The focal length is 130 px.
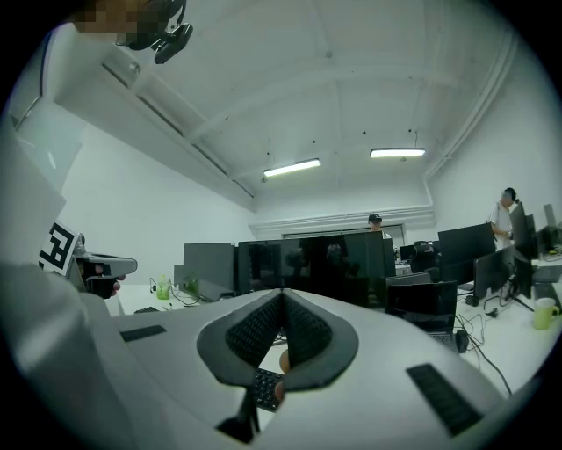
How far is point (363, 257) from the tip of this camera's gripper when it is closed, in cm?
43.1

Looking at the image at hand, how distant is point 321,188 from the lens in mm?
3688

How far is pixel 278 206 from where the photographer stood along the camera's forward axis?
417.4cm

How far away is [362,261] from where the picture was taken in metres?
0.415

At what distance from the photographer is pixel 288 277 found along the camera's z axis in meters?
0.508

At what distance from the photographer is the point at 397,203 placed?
2790 millimetres

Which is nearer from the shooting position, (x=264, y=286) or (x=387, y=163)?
(x=264, y=286)

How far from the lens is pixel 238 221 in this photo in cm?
362.7

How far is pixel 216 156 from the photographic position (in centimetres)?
296.8

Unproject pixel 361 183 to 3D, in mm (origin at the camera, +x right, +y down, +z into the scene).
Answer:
(2167, -1113, 3245)

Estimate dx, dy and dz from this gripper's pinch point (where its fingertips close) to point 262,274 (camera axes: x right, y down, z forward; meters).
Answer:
(-0.077, 0.168, 0.446)

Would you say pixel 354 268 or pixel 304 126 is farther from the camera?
pixel 304 126

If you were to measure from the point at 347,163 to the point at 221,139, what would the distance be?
3057mm

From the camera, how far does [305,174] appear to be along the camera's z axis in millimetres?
3554

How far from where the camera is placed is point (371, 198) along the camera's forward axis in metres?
3.085

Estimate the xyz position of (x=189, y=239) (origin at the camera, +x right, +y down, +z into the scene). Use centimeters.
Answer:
(-169.5, 28.6, 211.8)

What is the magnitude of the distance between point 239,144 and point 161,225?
2.293 m

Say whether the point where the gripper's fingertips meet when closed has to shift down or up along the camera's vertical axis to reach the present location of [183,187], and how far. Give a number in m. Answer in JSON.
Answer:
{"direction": "up", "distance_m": 0.736}

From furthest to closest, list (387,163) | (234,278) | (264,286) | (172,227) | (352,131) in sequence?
1. (387,163)
2. (352,131)
3. (172,227)
4. (234,278)
5. (264,286)

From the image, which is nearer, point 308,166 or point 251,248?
point 251,248

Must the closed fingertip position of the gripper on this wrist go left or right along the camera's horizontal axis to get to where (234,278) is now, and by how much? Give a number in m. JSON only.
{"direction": "left", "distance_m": 0.242}

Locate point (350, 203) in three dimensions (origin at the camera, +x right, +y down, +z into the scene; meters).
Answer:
(1.833, -0.545, 3.301)

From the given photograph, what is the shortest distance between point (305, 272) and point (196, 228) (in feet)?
8.303

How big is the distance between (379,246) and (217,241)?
3001 millimetres

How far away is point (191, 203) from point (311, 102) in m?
2.854

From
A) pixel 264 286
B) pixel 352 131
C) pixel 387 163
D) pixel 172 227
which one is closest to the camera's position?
pixel 264 286

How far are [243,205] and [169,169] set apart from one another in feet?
7.754
